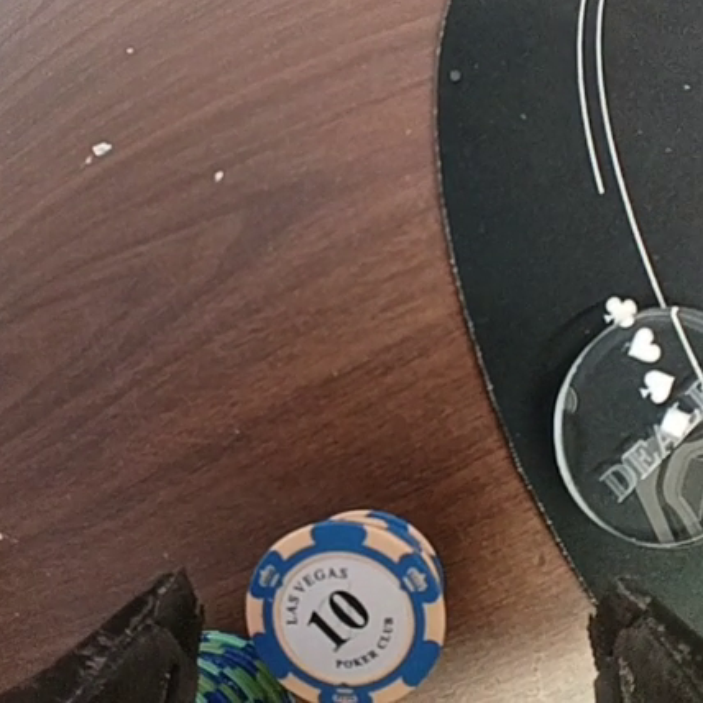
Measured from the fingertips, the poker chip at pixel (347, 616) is 10 millimetres away.
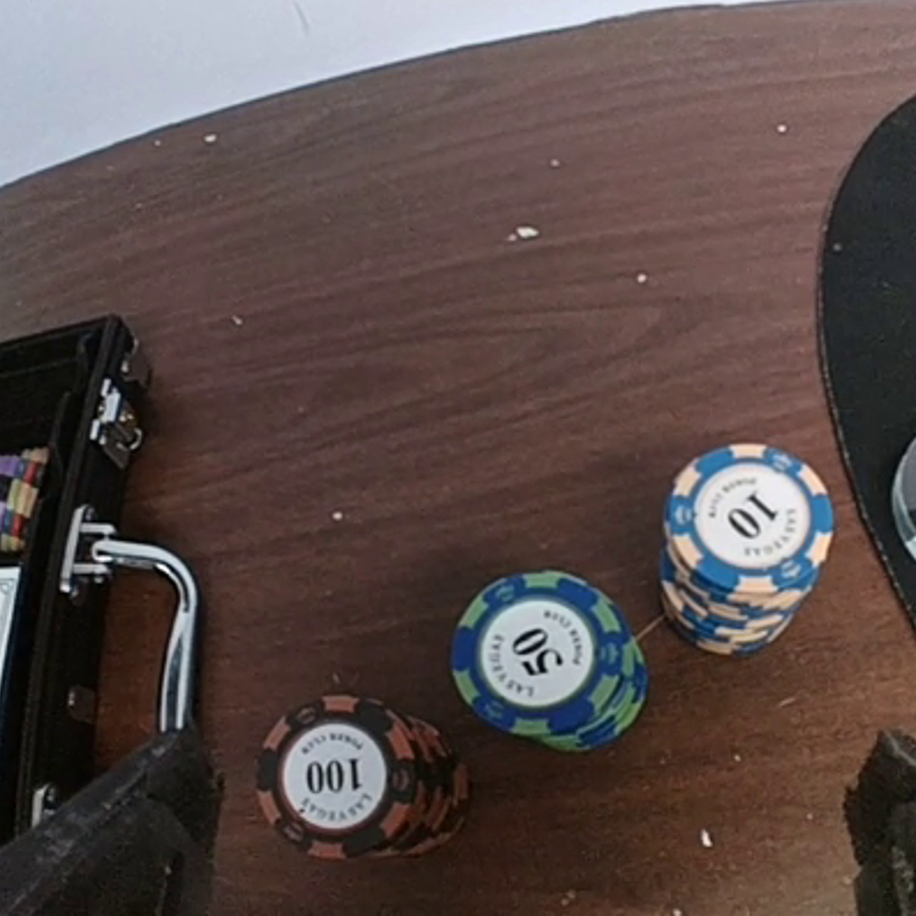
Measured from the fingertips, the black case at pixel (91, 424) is 222 millimetres away.
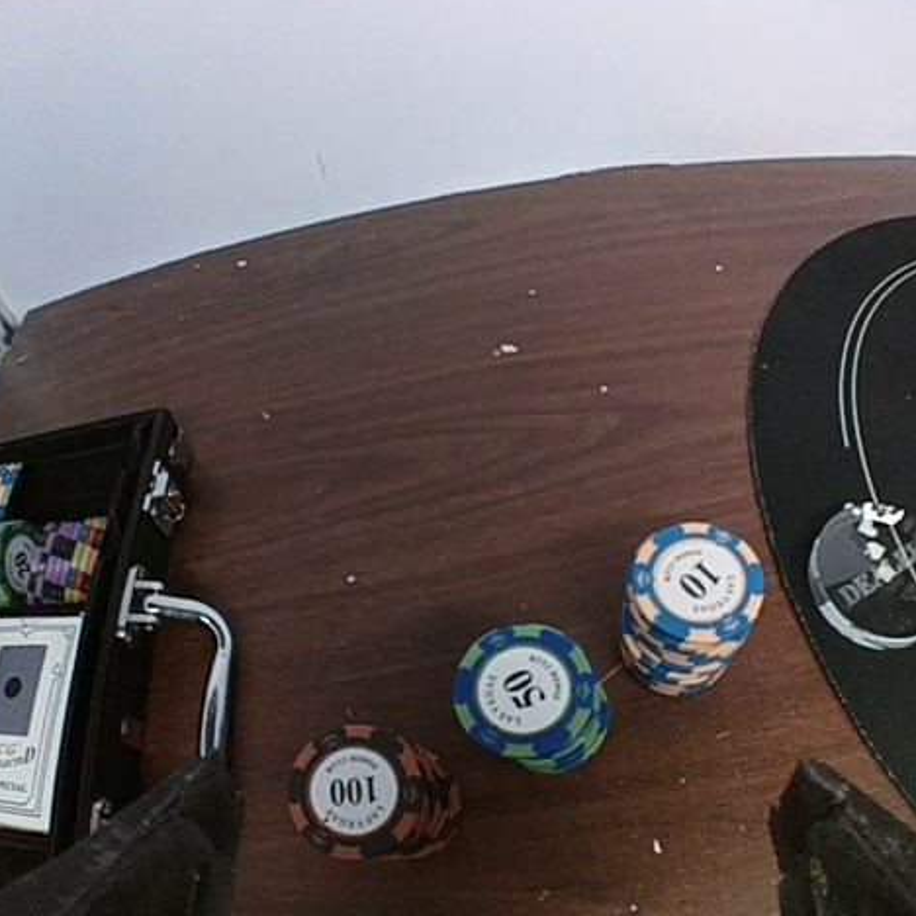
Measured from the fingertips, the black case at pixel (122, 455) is 270 millimetres away.
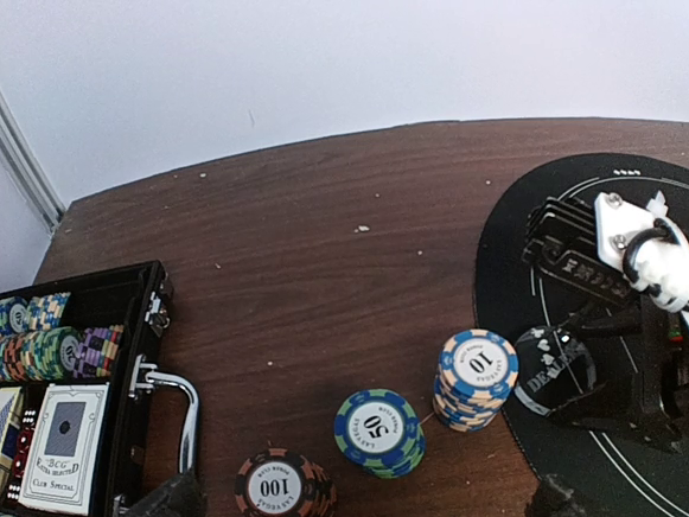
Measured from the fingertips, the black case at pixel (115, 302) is 285 millimetres away.
